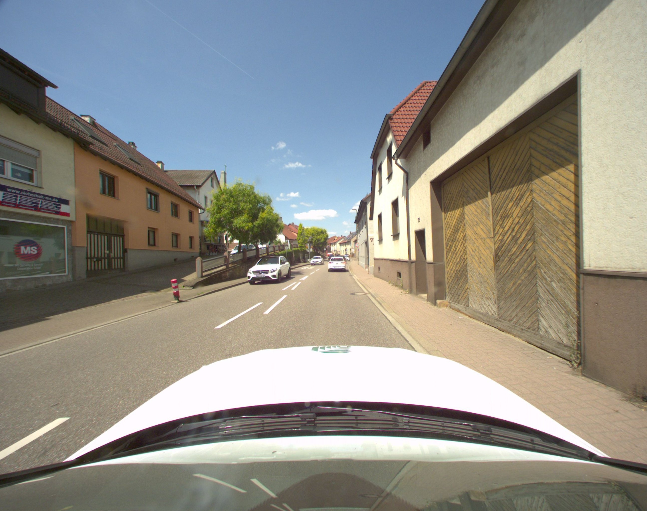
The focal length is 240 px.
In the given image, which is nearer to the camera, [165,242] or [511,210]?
[511,210]

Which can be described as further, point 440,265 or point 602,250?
point 440,265

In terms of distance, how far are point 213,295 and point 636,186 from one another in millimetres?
11601

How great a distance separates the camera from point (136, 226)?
1554 cm

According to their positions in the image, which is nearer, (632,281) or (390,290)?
(632,281)

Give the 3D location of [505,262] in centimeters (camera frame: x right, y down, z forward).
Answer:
(323, 15, 441)

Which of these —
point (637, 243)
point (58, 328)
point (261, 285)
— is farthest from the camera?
point (261, 285)

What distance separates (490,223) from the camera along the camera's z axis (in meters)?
4.75

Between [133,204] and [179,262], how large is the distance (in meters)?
6.24

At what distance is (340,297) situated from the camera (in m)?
8.80

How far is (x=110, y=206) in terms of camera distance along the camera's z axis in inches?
529

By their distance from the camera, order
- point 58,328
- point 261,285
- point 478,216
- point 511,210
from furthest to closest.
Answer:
point 261,285 → point 58,328 → point 478,216 → point 511,210

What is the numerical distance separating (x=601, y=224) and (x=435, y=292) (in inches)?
174

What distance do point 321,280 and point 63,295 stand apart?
11372 mm

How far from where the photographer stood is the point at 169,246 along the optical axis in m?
19.7

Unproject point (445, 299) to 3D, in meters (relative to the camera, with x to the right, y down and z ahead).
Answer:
(3.23, 1.24, 6.65)

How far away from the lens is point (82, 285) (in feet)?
35.5

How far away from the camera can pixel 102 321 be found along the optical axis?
20.8ft

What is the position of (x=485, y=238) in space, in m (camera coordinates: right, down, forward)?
(3.20, -0.31, 4.93)

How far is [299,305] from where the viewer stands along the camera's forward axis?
7579mm

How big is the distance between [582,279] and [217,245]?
113ft

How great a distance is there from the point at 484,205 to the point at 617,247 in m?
2.69

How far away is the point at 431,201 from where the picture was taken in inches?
265
